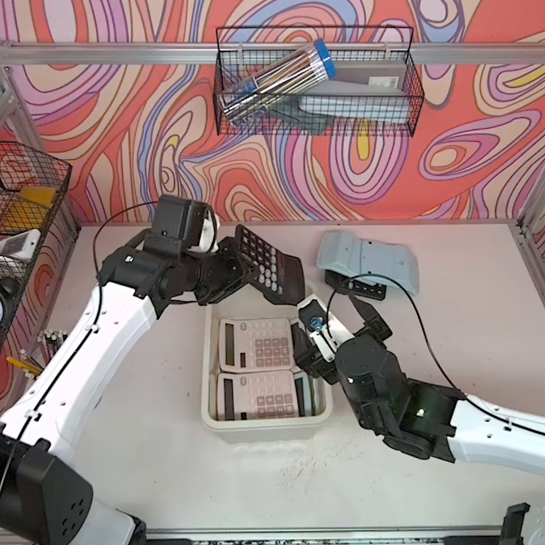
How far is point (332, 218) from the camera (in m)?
1.26
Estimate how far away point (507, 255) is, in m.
1.17
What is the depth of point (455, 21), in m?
0.90
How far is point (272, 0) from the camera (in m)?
0.87
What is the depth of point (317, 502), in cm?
81.1
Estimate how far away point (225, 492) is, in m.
0.82
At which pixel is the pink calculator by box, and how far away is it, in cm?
(241, 396), 88.6 cm
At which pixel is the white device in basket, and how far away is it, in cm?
(23, 245), 74.1 cm
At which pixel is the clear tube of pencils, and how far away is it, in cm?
(298, 73), 79.9 cm
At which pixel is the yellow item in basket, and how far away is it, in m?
(28, 211), 0.796 m
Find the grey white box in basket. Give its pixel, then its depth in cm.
(358, 89), 89.9 cm
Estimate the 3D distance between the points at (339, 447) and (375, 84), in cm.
67.8
